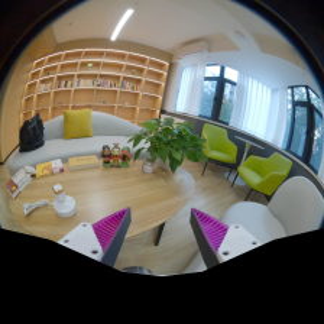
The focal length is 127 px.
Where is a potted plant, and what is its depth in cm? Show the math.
Location: (168, 142)
Opposite edges: (144, 121), (196, 161)
Size in the image = √((196 - 144)² + (161 - 121)²) = 66 px
Real size ≈ 35.9 cm
Distance = focal length · real size / size in the image = 127 · 35.9 / 66 = 69.1 cm
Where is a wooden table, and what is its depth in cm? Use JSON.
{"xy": [116, 196], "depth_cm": 51.6}
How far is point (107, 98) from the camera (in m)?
2.532
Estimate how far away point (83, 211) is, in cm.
37.8
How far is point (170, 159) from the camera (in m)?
0.667
